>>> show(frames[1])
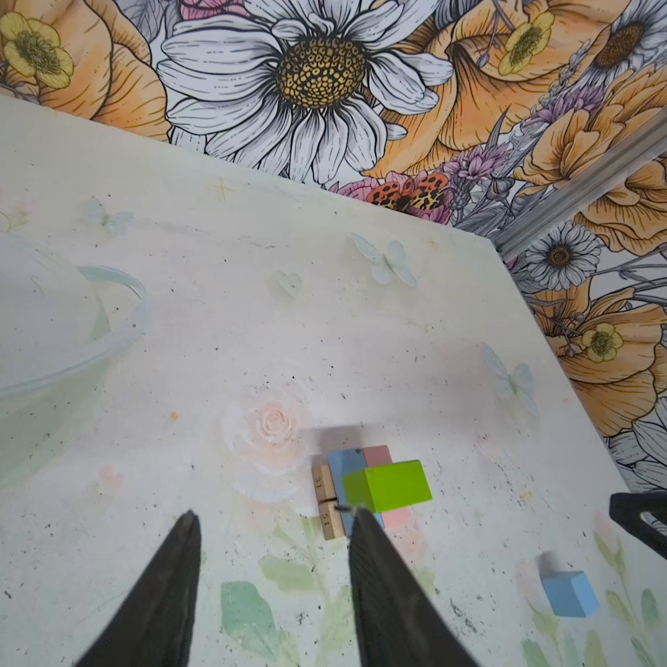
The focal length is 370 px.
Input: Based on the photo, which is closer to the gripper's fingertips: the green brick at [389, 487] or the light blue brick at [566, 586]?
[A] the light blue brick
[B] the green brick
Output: [B] the green brick
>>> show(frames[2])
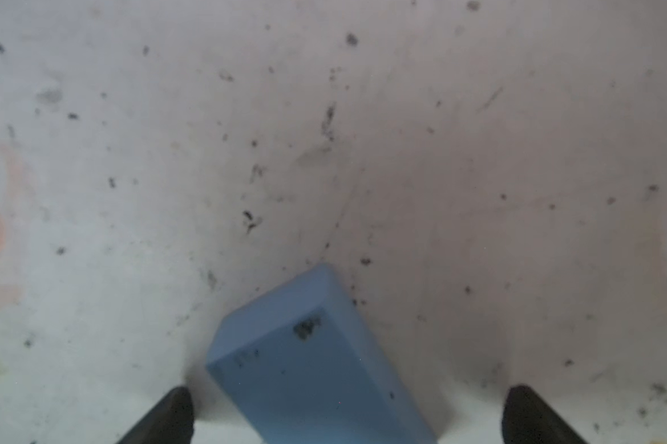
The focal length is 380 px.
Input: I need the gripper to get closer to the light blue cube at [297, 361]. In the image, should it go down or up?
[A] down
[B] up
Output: [B] up
